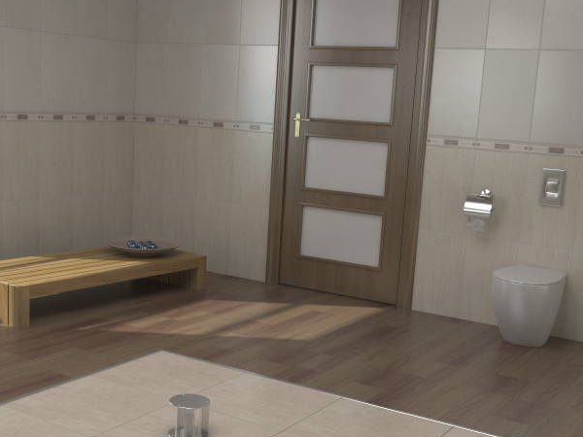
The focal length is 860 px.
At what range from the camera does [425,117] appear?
5.14 m

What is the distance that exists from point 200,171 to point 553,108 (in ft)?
8.01

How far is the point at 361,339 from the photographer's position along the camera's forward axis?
4.58m

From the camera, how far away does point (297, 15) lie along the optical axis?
556cm

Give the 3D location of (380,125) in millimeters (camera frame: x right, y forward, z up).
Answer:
(543, 5334, 566)

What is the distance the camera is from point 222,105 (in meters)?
5.91

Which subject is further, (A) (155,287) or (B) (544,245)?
(A) (155,287)

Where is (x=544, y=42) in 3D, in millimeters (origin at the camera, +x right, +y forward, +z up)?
(1371, 4776, 953)

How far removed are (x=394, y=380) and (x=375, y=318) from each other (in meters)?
1.14

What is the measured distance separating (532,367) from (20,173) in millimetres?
3313

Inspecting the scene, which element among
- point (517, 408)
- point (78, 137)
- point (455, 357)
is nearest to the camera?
point (517, 408)

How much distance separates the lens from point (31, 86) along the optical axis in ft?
17.9

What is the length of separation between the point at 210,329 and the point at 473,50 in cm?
217

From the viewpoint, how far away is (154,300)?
515 cm

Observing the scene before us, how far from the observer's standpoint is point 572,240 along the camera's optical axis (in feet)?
15.7

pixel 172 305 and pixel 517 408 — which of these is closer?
pixel 517 408

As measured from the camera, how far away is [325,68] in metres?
5.51

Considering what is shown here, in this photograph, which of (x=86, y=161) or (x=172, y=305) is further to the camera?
(x=86, y=161)

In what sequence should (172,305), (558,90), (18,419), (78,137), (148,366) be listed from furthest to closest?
(78,137), (172,305), (558,90), (148,366), (18,419)

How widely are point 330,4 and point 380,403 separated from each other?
9.22ft

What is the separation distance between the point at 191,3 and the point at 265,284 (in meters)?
1.99

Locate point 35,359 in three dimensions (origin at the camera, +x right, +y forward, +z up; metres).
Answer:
(-1.18, 3.90, -0.65)

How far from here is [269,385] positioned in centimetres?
375
